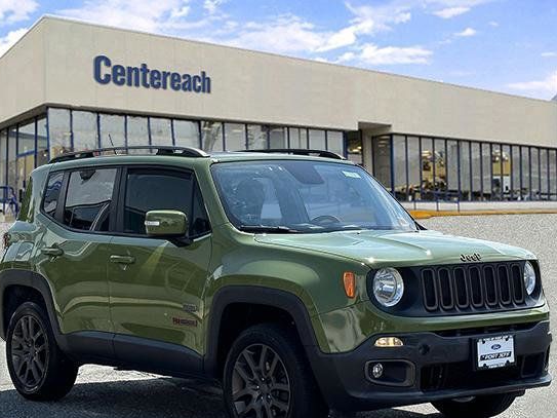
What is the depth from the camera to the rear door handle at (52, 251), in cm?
781.4
